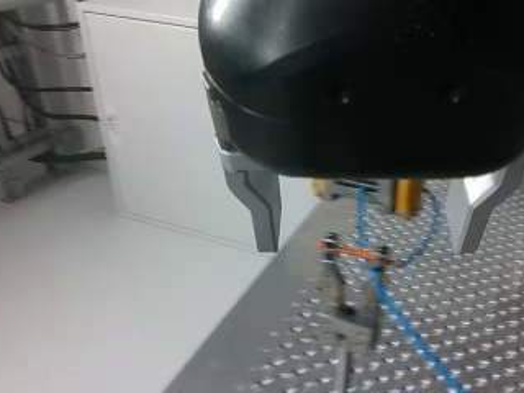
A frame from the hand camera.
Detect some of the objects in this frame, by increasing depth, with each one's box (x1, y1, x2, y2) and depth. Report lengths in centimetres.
1. metal clamp stand: [321, 233, 391, 393]; 26.1 cm
2. yellow metal device: [395, 178, 424, 218]; 28.0 cm
3. white cabinet: [82, 7, 316, 249]; 161.1 cm

